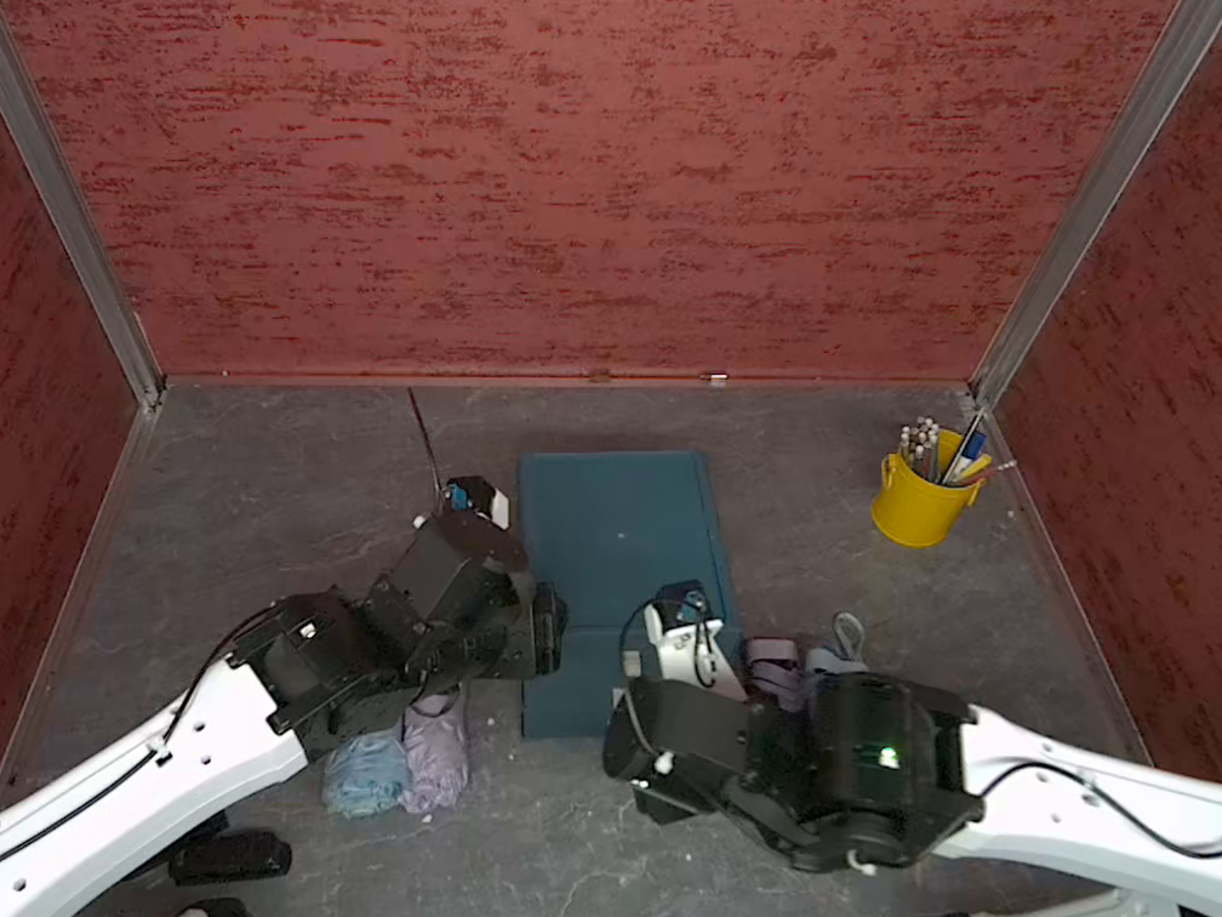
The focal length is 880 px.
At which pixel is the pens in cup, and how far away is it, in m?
(952, 457), 1.028 m
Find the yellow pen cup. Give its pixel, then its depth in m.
(913, 511), 1.032 m
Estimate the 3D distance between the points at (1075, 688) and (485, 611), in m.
0.771
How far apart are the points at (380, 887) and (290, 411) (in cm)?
63.5
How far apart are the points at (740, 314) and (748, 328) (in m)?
0.032
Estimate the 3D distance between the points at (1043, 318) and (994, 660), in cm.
47.1
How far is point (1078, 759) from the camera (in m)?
0.428
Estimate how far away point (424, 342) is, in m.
1.220
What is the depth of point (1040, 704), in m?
0.945
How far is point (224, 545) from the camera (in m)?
1.068
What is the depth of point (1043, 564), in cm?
109.5
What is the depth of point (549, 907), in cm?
81.0
